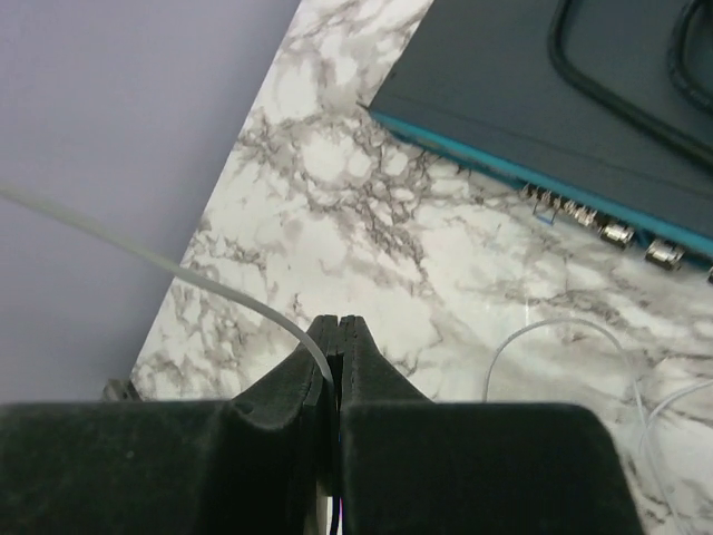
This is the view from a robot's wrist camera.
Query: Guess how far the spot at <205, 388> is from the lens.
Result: approx. 17.9 inches
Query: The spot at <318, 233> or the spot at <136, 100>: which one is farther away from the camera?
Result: the spot at <136, 100>
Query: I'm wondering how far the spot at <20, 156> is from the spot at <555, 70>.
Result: approx. 20.8 inches
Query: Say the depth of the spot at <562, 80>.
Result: approx. 9.3 inches
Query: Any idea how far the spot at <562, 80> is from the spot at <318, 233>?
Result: approx. 9.2 inches
